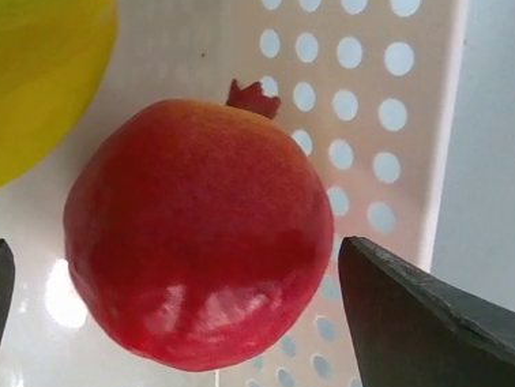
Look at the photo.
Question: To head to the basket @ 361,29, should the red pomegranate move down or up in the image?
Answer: Up.

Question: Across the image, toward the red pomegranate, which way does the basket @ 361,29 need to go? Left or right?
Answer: Left.

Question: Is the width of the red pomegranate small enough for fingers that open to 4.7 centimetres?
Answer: No.

